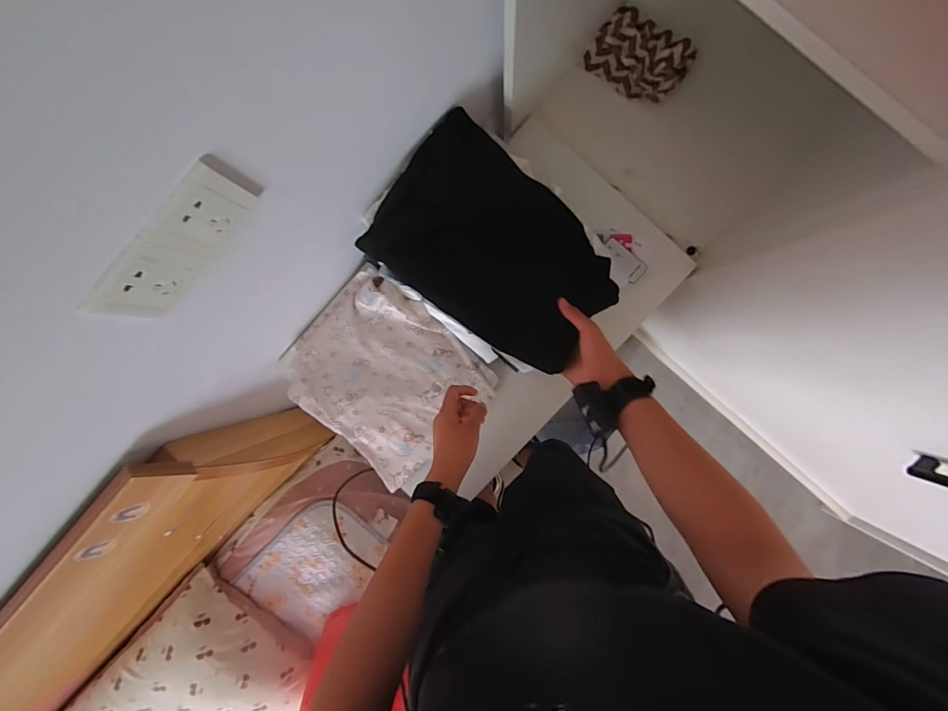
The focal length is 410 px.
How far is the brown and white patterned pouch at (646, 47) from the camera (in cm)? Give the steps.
Edge pixels: (598, 28), (684, 78)
Actual span ≈ 17.1 cm
Span in the image = √((684 − 598)² + (78 − 28)²) = 99 px
Distance from the camera = focal length × actual span / span in the image = 410 × 17.1 / 99 = 70.8 cm
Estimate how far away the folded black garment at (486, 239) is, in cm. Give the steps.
Edge pixels: (414, 153), (615, 305)
Actual span ≈ 39.2 cm
Span in the image = √((615 − 414)² + (305 − 153)²) = 252 px
Distance from the camera = focal length × actual span / span in the image = 410 × 39.2 / 252 = 63.8 cm
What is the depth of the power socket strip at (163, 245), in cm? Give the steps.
Edge pixels: (234, 168), (113, 315)
Actual span ≈ 18.5 cm
Span in the image = √((234 − 113)² + (315 − 168)²) = 190 px
Distance from the camera = focal length × actual span / span in the image = 410 × 18.5 / 190 = 39.9 cm
